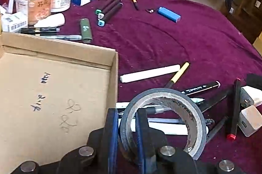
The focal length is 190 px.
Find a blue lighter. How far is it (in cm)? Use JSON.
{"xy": [169, 14], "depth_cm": 54.8}
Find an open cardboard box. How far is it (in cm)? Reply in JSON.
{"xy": [19, 103], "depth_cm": 21.7}
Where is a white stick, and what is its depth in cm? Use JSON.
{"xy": [149, 72], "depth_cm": 32.0}
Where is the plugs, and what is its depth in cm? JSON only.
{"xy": [251, 118], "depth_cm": 26.2}
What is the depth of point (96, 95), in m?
0.258
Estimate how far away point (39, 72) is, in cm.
26.6
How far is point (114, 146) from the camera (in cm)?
8.6
